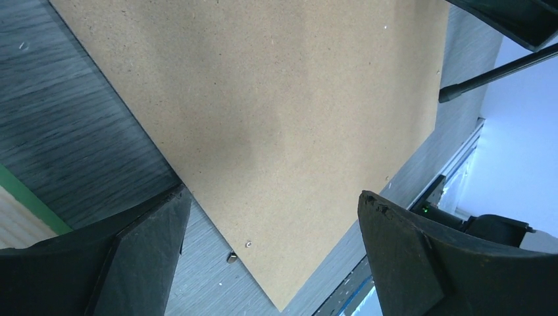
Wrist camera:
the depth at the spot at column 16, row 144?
9.5 cm
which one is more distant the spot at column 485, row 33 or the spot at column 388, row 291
the spot at column 485, row 33
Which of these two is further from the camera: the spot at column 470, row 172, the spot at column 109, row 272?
the spot at column 470, row 172
